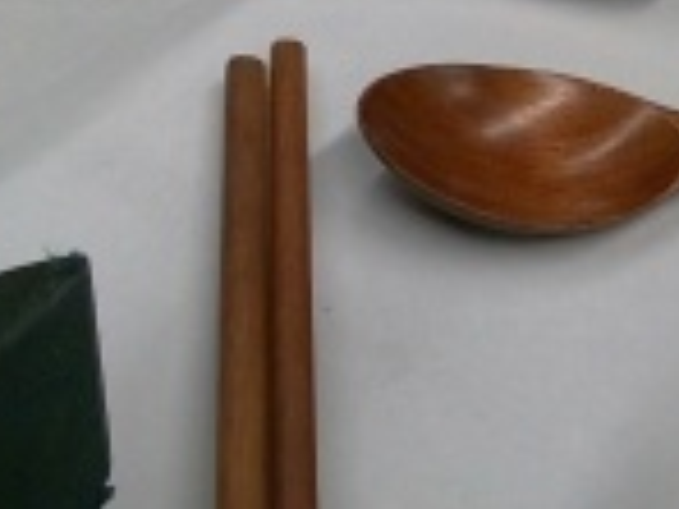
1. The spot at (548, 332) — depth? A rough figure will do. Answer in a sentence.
The z-distance from the camera to the spot at (548, 332) is 0.18 m.
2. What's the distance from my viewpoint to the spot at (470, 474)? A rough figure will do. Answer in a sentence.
The distance between the lens and the spot at (470, 474) is 0.16 m.
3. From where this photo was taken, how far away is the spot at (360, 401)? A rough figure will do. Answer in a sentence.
The spot at (360, 401) lies at roughly 0.17 m from the camera.
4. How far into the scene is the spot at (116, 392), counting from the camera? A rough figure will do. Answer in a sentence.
In this image, the depth of the spot at (116, 392) is roughly 0.17 m.
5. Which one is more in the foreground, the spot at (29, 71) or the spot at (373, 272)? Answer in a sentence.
Of the spot at (373, 272) and the spot at (29, 71), the one nearer the lens is the spot at (373, 272).
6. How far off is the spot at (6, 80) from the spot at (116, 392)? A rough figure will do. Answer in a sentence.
The spot at (116, 392) and the spot at (6, 80) are 0.08 m apart.
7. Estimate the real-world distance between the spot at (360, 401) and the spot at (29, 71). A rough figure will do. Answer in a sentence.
The distance from the spot at (360, 401) to the spot at (29, 71) is 0.10 m.
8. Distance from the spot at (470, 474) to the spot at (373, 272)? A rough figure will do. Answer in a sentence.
Taking depth into account, the spot at (373, 272) and the spot at (470, 474) are 0.04 m apart.
